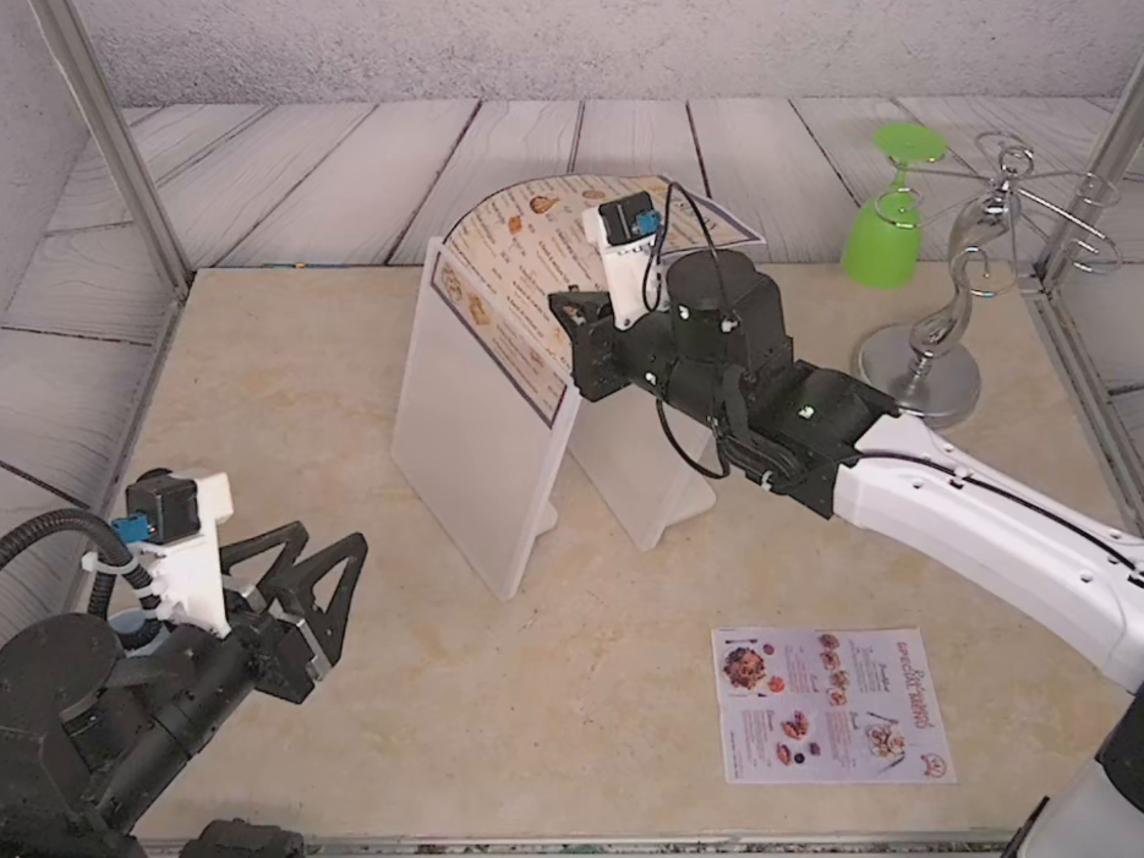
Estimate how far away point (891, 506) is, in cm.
53.1
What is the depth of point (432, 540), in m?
0.98
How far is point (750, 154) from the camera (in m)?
1.14
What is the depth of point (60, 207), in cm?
99.8
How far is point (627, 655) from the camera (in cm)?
90.5
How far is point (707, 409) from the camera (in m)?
0.61
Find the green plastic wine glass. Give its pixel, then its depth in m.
(882, 234), 1.029 m
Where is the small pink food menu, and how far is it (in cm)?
(836, 704), 87.1 cm
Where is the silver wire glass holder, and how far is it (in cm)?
(1043, 224), 91.3 cm
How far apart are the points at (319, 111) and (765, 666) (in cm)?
78.4
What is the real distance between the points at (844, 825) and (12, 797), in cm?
66.0
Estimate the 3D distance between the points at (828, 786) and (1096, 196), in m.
0.78
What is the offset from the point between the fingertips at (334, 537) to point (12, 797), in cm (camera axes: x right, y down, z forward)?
-10.0, 7.8, -18.9
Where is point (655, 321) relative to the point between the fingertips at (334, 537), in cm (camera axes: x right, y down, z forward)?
21.7, -14.5, 5.1
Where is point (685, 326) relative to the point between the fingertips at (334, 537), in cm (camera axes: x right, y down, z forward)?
22.8, -14.0, -3.6
